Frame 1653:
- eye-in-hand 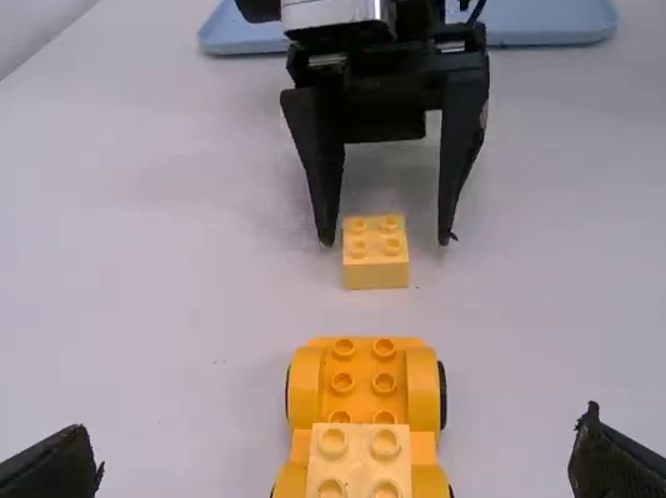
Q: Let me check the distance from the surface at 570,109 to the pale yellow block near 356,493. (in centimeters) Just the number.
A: 32.2
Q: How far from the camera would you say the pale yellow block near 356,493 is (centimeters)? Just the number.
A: 14.2
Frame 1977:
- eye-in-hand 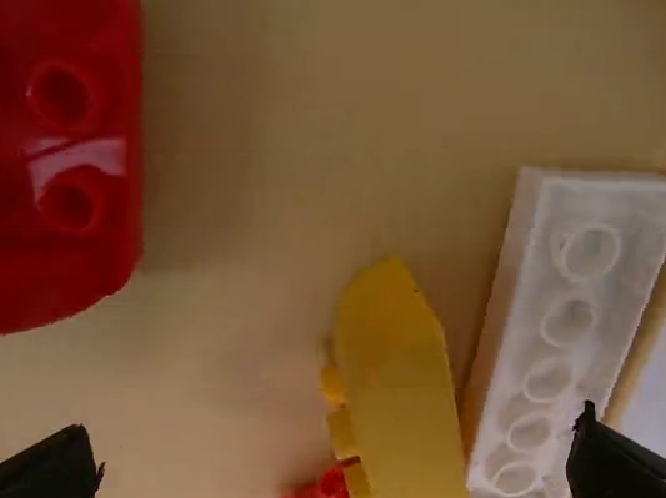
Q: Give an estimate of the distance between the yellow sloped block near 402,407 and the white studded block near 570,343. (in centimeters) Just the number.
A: 4.6
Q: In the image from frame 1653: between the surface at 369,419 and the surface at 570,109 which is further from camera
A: surface at 570,109
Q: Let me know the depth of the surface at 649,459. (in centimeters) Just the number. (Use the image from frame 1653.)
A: 7.3
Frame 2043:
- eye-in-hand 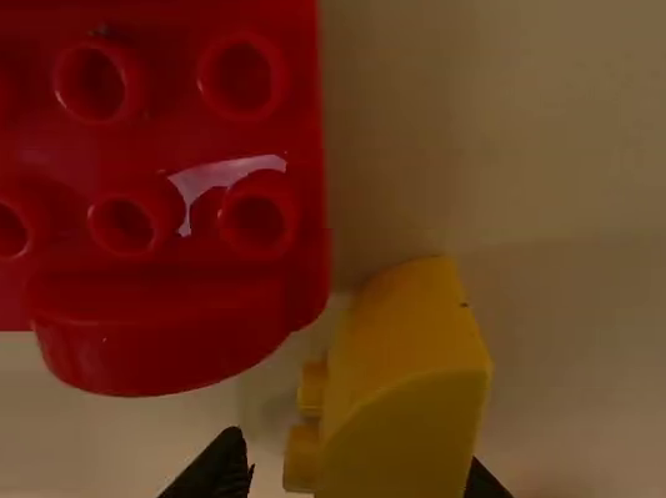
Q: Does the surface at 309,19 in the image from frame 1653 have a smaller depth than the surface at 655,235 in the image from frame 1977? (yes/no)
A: no
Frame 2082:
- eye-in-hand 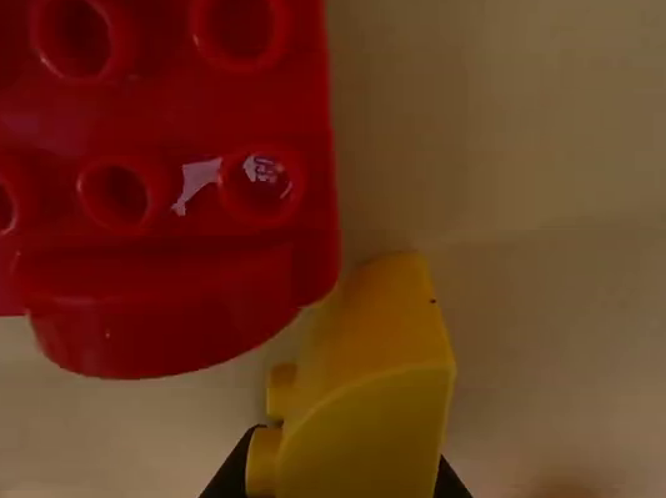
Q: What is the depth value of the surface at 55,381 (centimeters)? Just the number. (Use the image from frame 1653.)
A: 22.5
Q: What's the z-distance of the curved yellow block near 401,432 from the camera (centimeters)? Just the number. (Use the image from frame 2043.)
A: 6.0
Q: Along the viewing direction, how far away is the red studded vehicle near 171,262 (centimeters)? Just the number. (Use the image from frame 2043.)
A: 6.6
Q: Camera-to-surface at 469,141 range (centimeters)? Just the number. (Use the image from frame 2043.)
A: 7.7
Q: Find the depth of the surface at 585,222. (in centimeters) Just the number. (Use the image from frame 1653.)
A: 27.2
